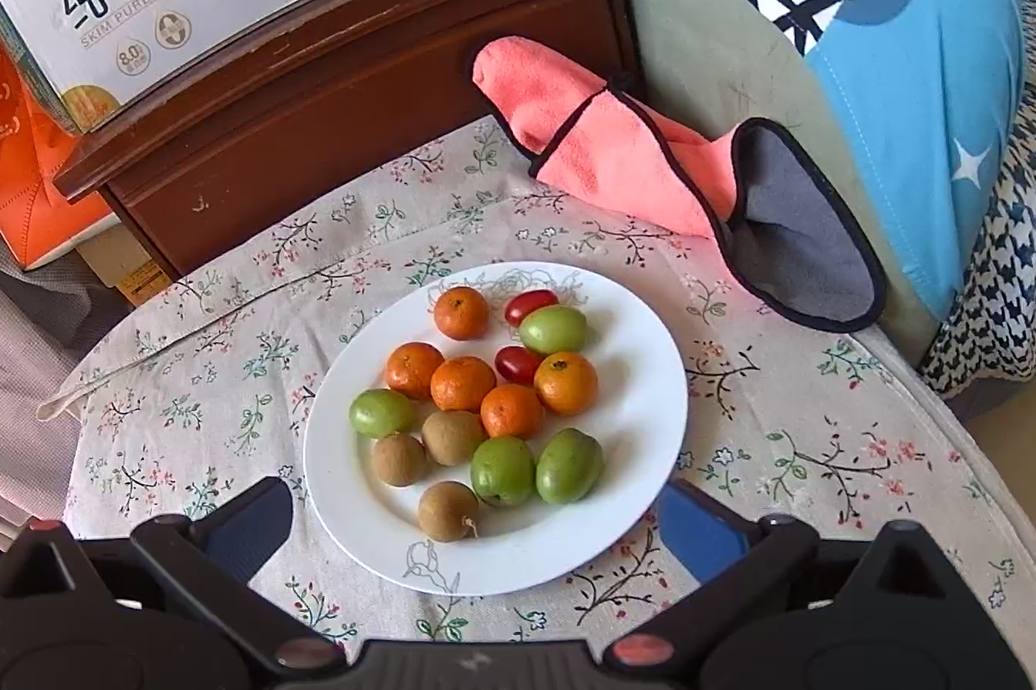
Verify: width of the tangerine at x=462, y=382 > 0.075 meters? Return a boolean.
False

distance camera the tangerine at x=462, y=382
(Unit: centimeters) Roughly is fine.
29 centimeters.

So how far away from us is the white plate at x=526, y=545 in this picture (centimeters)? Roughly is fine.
I'd estimate 25 centimeters.

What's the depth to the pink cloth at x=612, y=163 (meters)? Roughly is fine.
0.40 meters or so.

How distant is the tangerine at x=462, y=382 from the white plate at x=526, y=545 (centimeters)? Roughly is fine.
The distance is about 9 centimeters.

